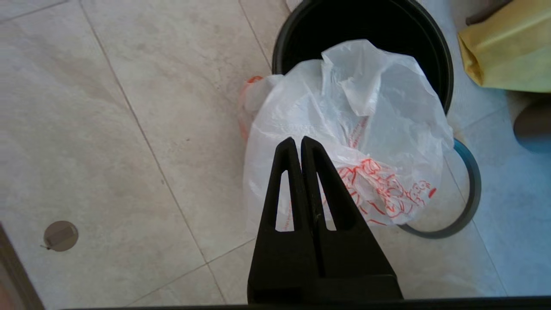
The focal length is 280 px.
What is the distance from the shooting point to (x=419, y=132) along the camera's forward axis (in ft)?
1.09

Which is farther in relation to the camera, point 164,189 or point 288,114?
point 164,189

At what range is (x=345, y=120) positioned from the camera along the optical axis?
0.32 metres

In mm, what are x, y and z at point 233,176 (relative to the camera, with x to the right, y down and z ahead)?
(-88, 37, 604)

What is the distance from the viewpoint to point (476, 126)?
706 millimetres

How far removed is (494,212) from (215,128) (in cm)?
71.6

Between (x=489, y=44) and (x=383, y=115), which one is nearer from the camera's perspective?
(x=383, y=115)

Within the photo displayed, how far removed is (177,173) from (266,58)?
31.8cm

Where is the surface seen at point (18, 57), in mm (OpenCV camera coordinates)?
(-493, -195, 545)

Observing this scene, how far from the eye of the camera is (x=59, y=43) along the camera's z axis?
55.9cm

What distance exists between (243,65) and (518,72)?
61.3cm

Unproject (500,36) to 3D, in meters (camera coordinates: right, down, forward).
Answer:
(0.491, -0.265, 0.606)

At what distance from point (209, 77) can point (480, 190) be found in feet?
2.29

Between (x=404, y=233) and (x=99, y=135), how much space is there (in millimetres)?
700

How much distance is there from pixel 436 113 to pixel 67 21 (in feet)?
2.25

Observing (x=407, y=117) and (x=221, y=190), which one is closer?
(x=407, y=117)

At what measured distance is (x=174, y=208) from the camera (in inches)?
22.87

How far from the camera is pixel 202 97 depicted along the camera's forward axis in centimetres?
60.2

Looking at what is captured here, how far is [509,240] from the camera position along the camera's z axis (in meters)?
0.71

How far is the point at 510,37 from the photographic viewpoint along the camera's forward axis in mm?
594

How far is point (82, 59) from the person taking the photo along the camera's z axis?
1.854 ft
